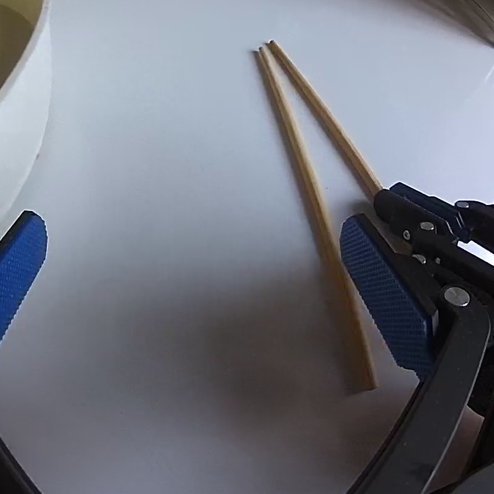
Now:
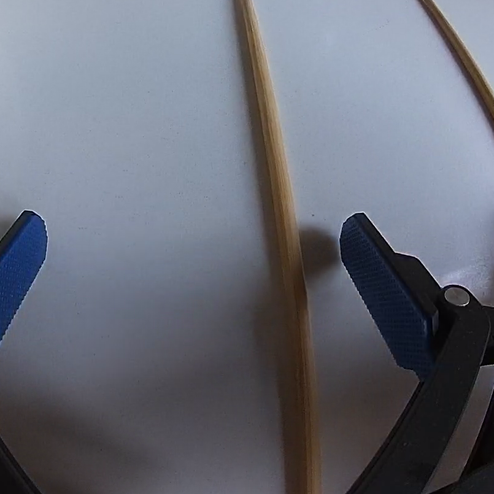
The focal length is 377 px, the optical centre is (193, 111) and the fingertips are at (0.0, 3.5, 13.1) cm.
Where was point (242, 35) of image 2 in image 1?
[270, 92]
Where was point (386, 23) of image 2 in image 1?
[360, 67]
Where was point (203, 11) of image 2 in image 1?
[238, 72]
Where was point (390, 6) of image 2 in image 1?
[361, 56]
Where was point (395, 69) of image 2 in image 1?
[370, 98]
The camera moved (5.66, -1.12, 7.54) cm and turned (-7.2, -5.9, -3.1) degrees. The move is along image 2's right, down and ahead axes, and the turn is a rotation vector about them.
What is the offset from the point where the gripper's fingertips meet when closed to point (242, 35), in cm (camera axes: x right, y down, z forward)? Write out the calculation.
Same point in image 1: (270, 92)
Lens distortion: small
With the camera's turn undone = (270, 92) rotated by (7.2, 5.9, 3.1) degrees = (315, 48)
Disparity in x = 315 − 242 = 73 px
Pixels from centre = 315 − 193 = 122 px
Depth = (focal length × move right − pixels from centre × move ahead) / disparity = (377 × 5.66 − 122 × 7.54) / 73 = (2133.82 − 919.88) / 73 = 1213.94 / 73 = 16.6 cm
Right of the camera = (x − centre x) × depth / focal length = (242 − 193) × 16.6 / 377 = 2.2 cm
Down from the camera = (y − centre y) × depth / focal length = (35 − 111) × 16.6 / 377 = -3.3 cm
Offset = (right, down, depth) − fingertips = (2.2, -3.3, 16.6) − (0.0, 3.5, 13.1) = (2.2, -6.8, 3.5) cm
If I closed now, would that point be between the fingertips? no
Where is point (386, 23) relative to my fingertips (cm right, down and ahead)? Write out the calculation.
Same point in image 1: (360, 67)
Lens distortion: too large to triangulate
Depth ≈ 17.6 cm
Right of the camera ≈ 10.1 cm
Down from the camera ≈ -4.7 cm
Offset = (right, down, depth) − fingertips = (10.1, -4.7, 17.6) − (0.0, 3.5, 13.1) = (10.1, -8.2, 4.5) cm
If I closed now, would that point be between the fingertips? no
